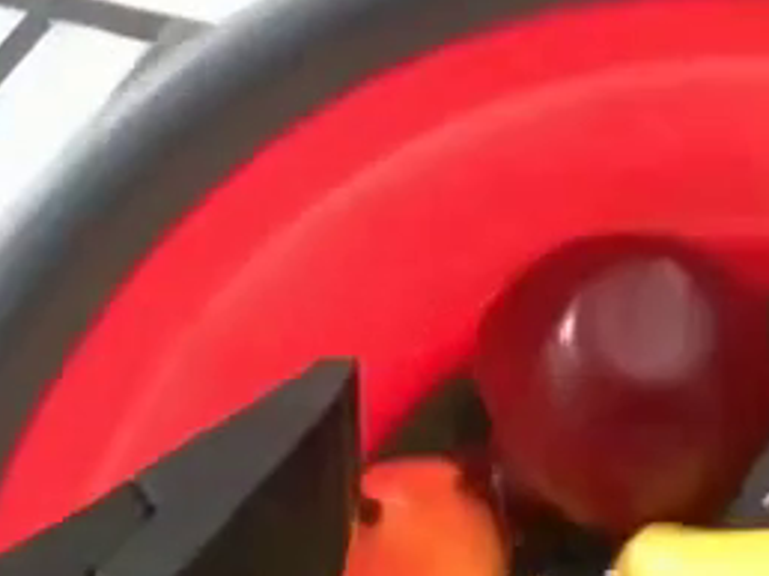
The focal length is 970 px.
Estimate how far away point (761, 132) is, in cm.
15.1
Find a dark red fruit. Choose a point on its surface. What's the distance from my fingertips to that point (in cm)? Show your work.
Where the fingertips would meet: pixel (587, 425), depth ≈ 11.0 cm
Dark red fruit: pixel (627, 380), depth ≈ 14.0 cm
Forward = object depth − fingertip depth = 14.0 − 11.0 = 3.0 cm
Right of the fingertips ≈ 0.8 cm
Down from the fingertips ≈ -0.1 cm
Total distance = √(forward² + right² + down²) = √(3.0² + 0.8² + (-0.1)²) = 3.1 cm
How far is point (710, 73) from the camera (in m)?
0.149
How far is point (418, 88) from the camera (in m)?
0.147
